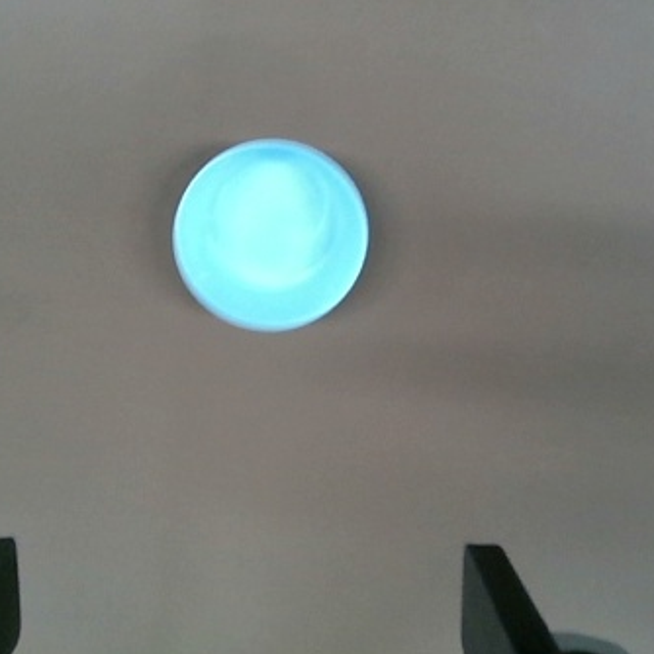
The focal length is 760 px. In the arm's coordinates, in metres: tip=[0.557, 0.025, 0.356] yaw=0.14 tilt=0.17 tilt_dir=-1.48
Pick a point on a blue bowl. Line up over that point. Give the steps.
Blue bowl: pixel (273, 232)
Spot straight below the gripper: (279, 220)
Gap right in the image ≈ -0.004 m
Gap up in the image ≈ -0.008 m
Image right, in the arm's axes = (cos(yaw), sin(yaw)) = (cos(0.14), sin(0.14)) = (0.990, 0.140)
Image up, in the arm's axes = (-sin(yaw), cos(yaw)) = (-0.140, 0.990)
Move = gap right × image right + gap up × image up = -0.004 × (0.990, 0.140) + (-0.008) × (-0.140, 0.990) = (-0.003, -0.008) m
Goal = tip + move = (0.557, 0.025) + (-0.003, -0.008) = (0.554, 0.017) m
Distance to move = √((-0.003)² + (-0.008)²) = 0.009 m
Already lined up (within 0.02 m)? 0.009 < 0.02, so yes
